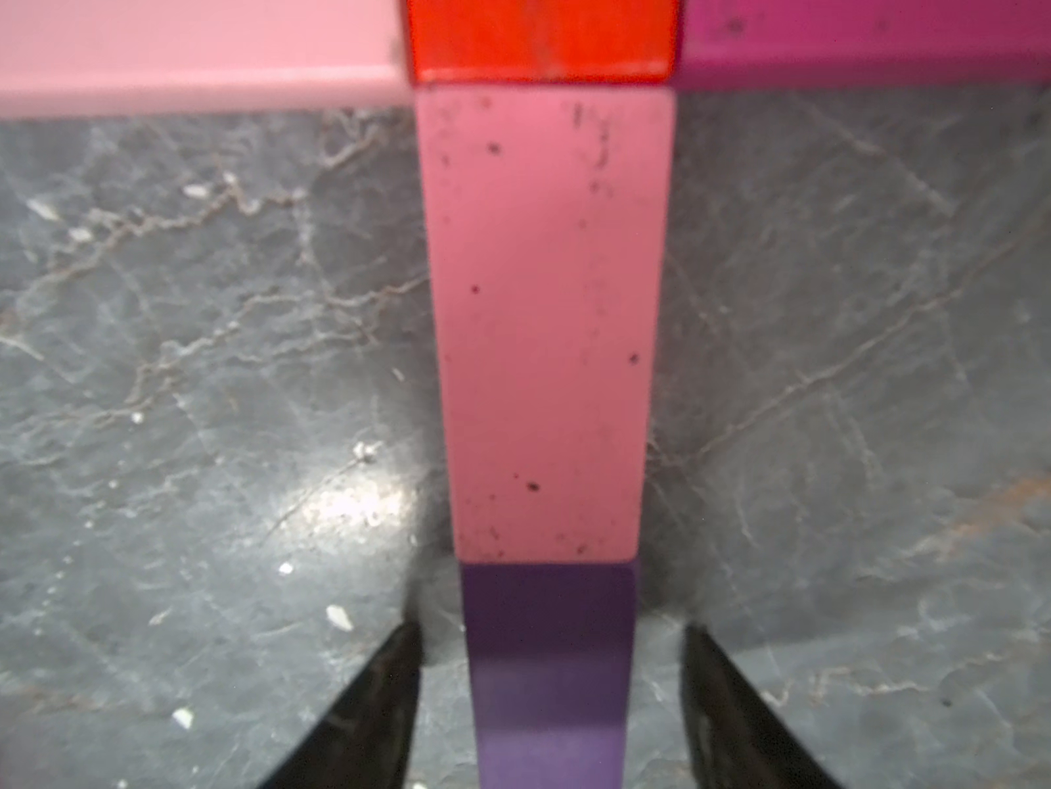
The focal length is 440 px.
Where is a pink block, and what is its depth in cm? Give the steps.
Pixel: (546, 166)
Opposite edges: (545, 86), (545, 562)
Size in the image = 562 - 86 = 476 px
Real size ≈ 5.8 cm
Depth = focal length × real size / size in the image = 440 × 5.8 / 476 = 5.4 cm
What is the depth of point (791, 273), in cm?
6.9
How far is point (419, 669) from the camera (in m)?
0.093
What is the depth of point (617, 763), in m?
0.086
